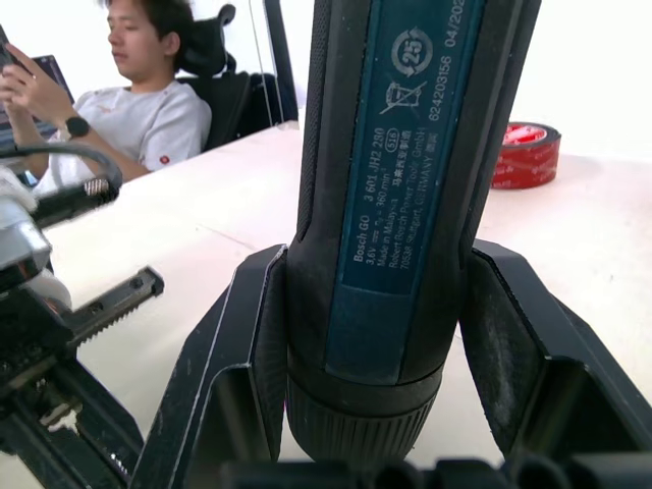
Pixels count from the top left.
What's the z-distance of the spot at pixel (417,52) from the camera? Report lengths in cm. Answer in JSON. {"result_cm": 5.8}
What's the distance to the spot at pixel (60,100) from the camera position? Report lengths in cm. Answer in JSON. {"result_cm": 84.3}
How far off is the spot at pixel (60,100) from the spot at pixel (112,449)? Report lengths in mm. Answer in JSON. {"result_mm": 948}
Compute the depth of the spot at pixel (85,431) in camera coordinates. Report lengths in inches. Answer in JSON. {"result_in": 5.2}
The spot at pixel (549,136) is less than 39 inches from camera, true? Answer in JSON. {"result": true}
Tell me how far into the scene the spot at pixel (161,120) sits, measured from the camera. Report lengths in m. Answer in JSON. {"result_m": 0.967}
